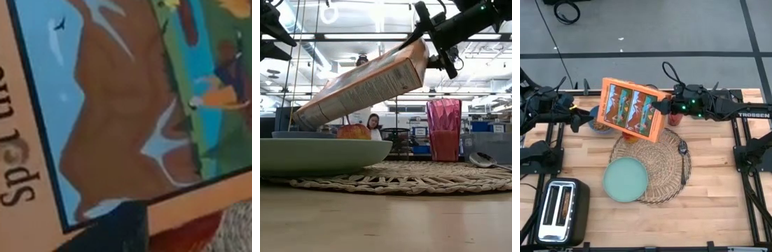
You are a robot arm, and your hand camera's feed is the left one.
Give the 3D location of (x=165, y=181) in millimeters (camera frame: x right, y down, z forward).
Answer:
(18, 24, 219)

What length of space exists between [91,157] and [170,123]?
0.04 meters

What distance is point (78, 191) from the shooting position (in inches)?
7.96

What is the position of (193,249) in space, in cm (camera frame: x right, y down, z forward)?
(4.4, 8.1, 31.8)

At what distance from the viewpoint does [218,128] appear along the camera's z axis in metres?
0.23

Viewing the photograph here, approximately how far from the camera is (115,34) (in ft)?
0.66

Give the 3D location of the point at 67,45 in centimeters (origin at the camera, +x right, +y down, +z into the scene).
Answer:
(-2.1, -3.1, 19.5)

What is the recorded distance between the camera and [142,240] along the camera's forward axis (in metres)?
0.10

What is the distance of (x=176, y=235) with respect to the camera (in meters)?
0.31

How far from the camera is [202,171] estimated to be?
22.5cm

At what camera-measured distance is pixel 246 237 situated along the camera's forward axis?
410 mm

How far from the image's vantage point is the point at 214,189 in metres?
0.23

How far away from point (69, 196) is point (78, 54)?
0.183ft

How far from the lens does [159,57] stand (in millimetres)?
210

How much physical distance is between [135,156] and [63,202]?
35 millimetres

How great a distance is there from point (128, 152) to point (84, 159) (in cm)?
1.9
